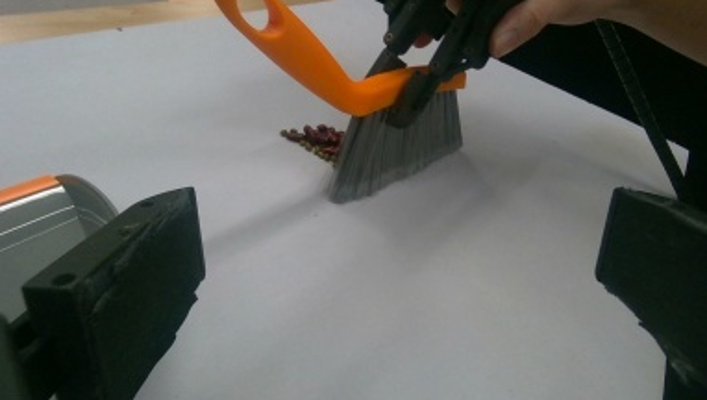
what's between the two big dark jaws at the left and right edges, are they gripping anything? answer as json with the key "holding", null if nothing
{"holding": null}
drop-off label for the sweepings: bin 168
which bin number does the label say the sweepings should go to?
the sweepings should go to bin 168.
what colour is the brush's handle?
bright orange
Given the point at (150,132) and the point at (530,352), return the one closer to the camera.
The point at (530,352), I think.
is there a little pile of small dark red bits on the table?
yes, there is
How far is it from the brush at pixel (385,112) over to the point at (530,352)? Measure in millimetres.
roughly 165 mm
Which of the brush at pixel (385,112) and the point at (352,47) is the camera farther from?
Looks like the point at (352,47).
